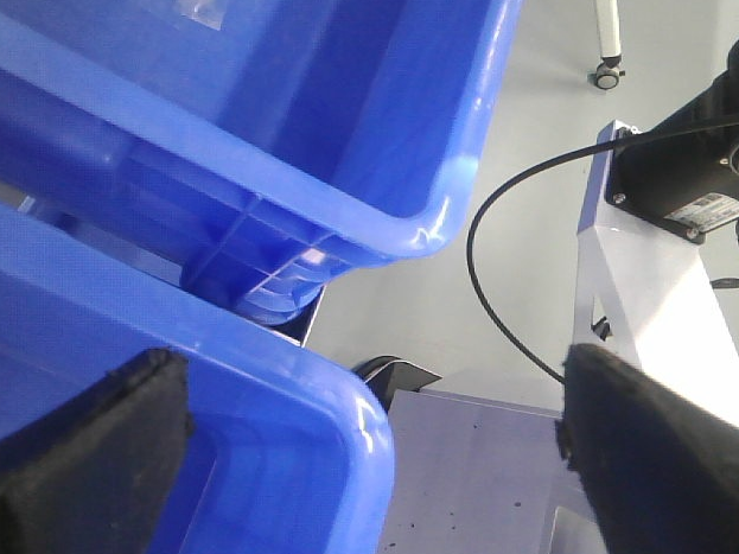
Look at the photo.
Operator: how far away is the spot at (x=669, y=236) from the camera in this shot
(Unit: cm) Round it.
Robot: 47
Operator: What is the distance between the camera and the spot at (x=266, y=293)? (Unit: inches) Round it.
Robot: 12
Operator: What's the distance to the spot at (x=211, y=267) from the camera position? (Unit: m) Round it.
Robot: 0.29
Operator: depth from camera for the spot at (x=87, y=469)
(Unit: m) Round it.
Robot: 0.08
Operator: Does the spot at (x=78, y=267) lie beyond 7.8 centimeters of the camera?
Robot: yes
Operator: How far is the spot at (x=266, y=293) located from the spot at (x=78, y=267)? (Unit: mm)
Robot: 156
